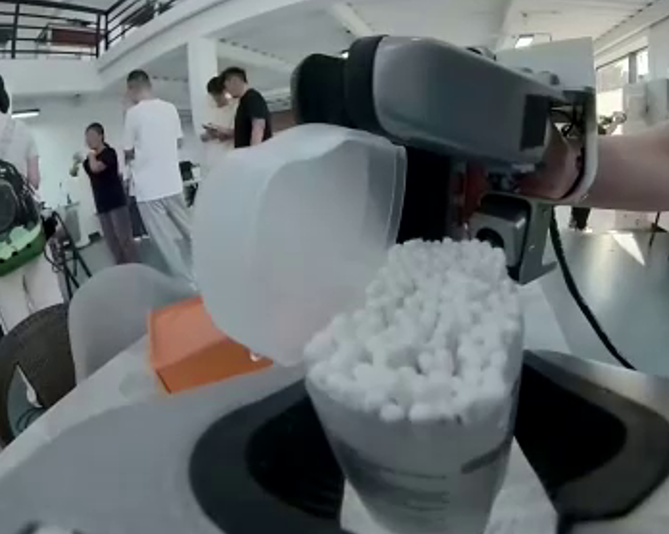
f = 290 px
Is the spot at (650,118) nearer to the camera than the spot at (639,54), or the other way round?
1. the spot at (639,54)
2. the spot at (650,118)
2

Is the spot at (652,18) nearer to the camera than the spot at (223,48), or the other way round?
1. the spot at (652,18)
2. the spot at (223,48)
1

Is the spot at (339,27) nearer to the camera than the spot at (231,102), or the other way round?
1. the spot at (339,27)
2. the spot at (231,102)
2

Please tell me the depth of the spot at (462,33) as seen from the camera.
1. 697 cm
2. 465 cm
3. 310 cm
3

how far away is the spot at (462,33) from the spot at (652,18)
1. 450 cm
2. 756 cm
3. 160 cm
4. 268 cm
4

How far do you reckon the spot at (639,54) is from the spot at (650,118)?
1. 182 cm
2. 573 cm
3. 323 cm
1

